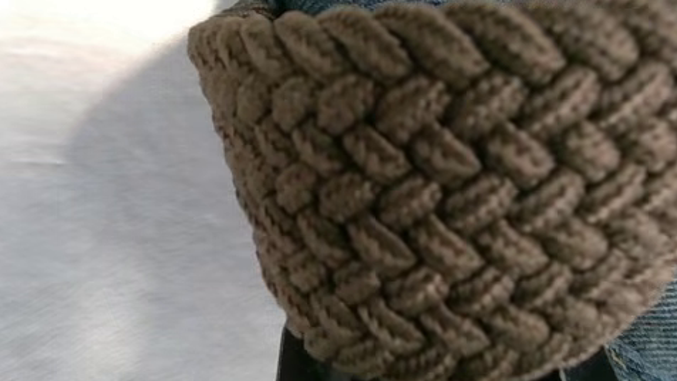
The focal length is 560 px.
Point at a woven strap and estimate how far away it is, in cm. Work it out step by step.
Position in the image: (478, 181)
Edges: (509, 3), (526, 379)
Span in the image = sqrt((526 - 509)**2 + (379 - 3)**2) = 376 px
Actual span ~ 3.9 cm
Depth = focal length * actual span / span in the image = 560 * 3.9 / 376 = 5.8 cm
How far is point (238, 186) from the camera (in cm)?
6.5
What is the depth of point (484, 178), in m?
0.056
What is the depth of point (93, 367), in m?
0.104
